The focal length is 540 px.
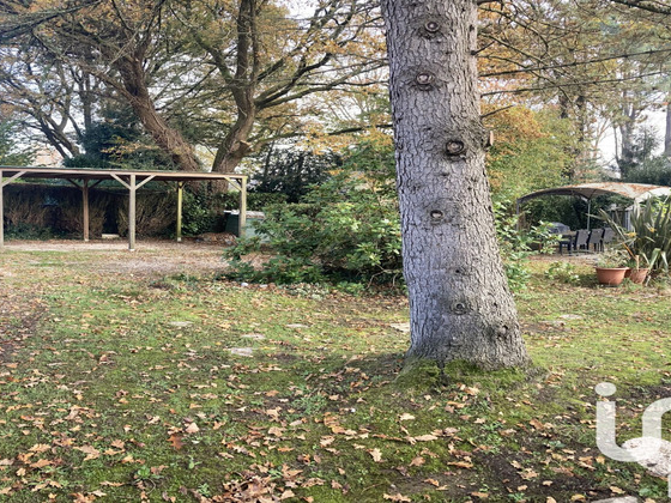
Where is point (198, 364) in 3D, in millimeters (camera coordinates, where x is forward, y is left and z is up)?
(3599, 922, -760)

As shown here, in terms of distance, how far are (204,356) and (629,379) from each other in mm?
2694

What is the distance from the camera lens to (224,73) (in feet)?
48.1

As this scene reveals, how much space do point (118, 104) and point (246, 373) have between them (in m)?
16.7

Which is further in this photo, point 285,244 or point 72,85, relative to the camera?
point 72,85

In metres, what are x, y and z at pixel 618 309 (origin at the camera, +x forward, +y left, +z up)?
(6.13, -3.19, -0.65)

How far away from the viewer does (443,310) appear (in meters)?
2.81

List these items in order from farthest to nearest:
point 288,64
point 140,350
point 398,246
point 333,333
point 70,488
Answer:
point 288,64 > point 398,246 > point 333,333 > point 140,350 > point 70,488

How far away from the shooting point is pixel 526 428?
244cm

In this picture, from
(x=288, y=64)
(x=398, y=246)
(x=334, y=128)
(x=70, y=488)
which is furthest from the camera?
(x=334, y=128)

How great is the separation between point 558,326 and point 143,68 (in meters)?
13.6

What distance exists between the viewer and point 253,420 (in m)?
2.65

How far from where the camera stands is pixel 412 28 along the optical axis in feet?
9.14

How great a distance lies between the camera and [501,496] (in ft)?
6.39

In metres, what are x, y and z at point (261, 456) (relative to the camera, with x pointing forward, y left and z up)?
(2.28, 0.31, -0.87)

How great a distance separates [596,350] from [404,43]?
2.58 m

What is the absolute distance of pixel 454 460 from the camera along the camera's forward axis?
86.9 inches

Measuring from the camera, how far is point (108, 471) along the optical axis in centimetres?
214

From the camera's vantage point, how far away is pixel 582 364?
3.36 m

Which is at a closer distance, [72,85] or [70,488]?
[70,488]

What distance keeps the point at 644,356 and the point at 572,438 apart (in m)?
1.73

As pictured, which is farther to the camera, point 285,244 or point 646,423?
point 285,244

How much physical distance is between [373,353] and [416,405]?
3.74 ft
